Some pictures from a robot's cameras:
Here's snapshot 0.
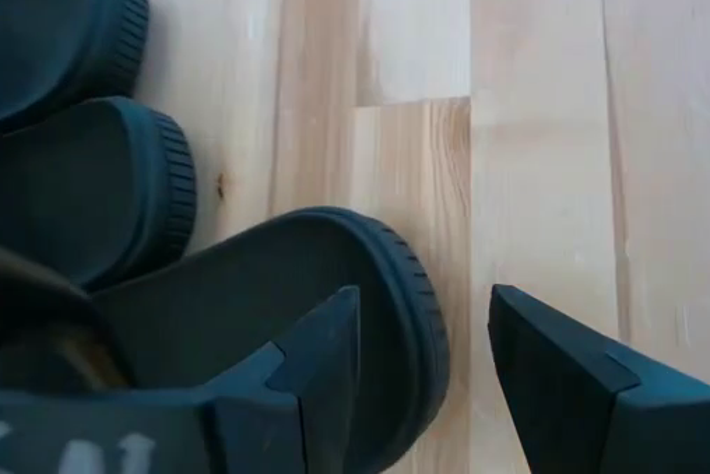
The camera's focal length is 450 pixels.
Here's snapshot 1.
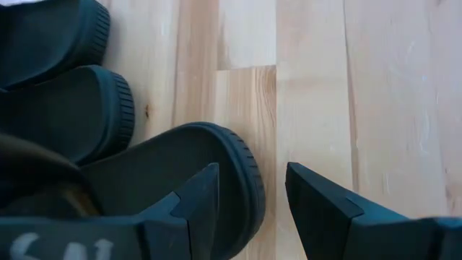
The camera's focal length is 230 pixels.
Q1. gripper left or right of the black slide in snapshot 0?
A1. right

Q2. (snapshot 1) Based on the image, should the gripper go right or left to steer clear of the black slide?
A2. right

